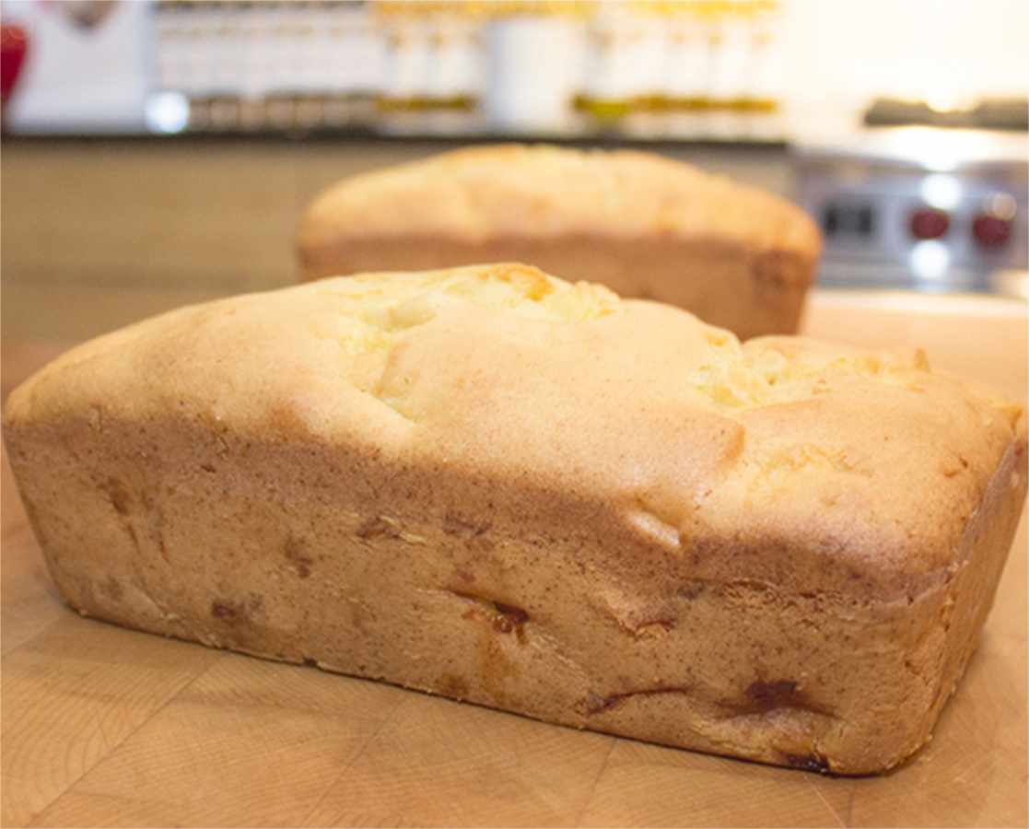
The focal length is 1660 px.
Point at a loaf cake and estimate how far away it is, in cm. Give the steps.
Location: (577, 227)
Endpoints: (313, 202), (819, 255)
Apparent span = √((819 - 313)² + (255 - 202)²) = 509 px
Actual span ≈ 21.5 cm
Depth = focal length · actual span / apparent span = 1660 · 21.5 / 509 = 70.1 cm
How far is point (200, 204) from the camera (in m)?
0.923
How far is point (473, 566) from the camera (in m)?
0.442
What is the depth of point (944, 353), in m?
0.677
